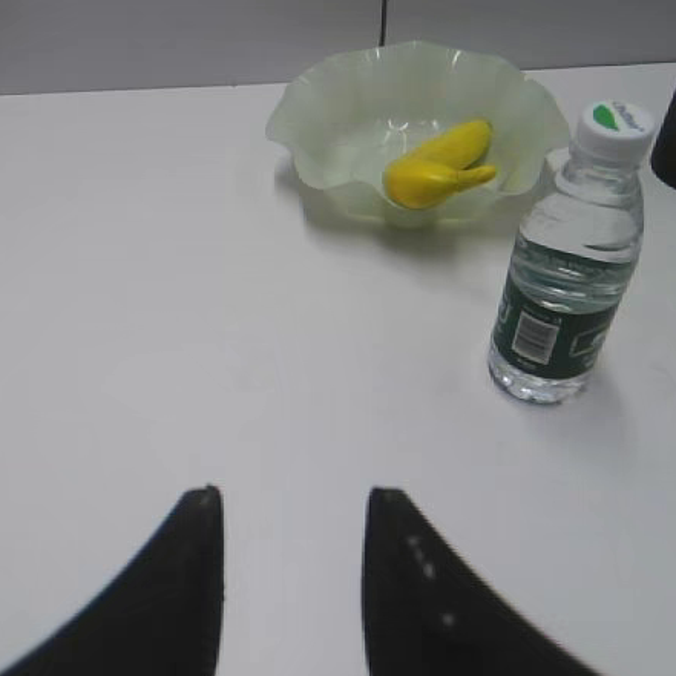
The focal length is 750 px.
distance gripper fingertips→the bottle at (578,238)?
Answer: The gap is 11.4 in.
